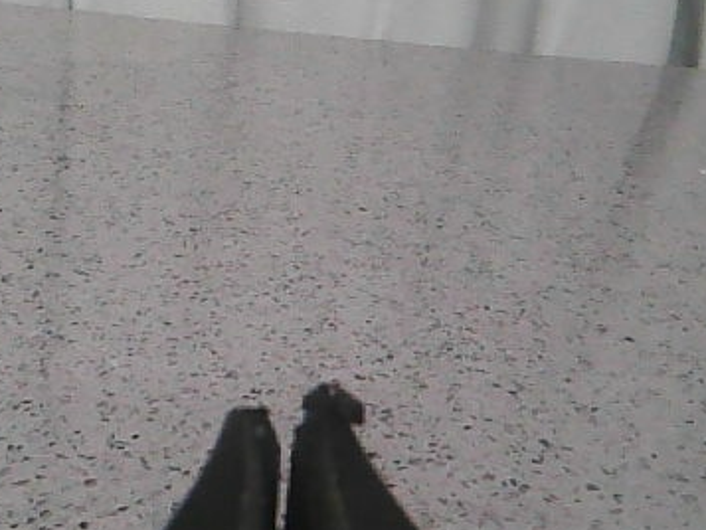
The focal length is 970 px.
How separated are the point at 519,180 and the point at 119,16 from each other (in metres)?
0.298

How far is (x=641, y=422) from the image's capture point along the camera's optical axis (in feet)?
0.953

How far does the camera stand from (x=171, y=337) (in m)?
0.293

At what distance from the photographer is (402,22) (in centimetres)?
63.1

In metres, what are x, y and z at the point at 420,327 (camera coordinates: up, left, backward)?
(-0.020, -0.022, -0.318)

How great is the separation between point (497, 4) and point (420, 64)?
99mm

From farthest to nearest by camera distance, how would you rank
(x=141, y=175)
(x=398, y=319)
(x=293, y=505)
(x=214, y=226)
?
(x=141, y=175) → (x=214, y=226) → (x=398, y=319) → (x=293, y=505)

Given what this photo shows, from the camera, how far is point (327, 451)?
10.1 centimetres

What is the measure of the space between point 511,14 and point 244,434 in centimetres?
59.7

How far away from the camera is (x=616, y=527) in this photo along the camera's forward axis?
24.9cm

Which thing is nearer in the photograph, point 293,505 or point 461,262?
point 293,505

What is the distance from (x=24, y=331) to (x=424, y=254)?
0.492ft

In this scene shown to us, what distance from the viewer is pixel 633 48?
66.4cm

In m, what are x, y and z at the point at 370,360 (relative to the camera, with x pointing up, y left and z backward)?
(-0.029, -0.005, -0.297)

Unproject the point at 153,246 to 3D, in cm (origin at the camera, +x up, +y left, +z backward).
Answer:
(0.7, 7.1, -34.3)

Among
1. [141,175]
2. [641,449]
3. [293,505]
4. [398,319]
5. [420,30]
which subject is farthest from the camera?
[420,30]

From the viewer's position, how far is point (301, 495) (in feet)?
0.321

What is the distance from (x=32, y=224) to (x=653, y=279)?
0.229 meters

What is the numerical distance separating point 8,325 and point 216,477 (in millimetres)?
211

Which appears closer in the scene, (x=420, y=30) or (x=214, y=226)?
(x=214, y=226)

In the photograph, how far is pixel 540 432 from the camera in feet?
0.914

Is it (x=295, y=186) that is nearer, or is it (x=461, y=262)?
(x=461, y=262)

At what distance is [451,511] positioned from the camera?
245 millimetres
